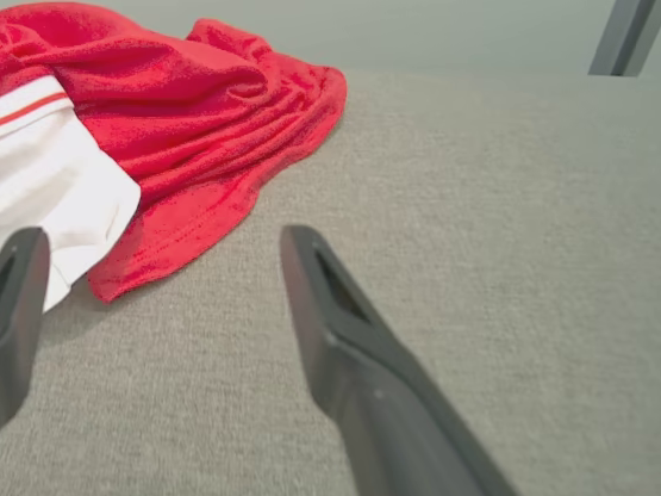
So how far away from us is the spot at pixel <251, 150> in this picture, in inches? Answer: ~11.4 inches
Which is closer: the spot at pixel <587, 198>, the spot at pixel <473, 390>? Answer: the spot at pixel <473, 390>
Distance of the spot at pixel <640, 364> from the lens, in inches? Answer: ~9.7 inches
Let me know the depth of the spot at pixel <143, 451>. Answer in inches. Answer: ~7.7 inches
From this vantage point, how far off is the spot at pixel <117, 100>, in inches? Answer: ~10.2 inches
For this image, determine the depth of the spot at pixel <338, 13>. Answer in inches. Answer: ~23.1 inches
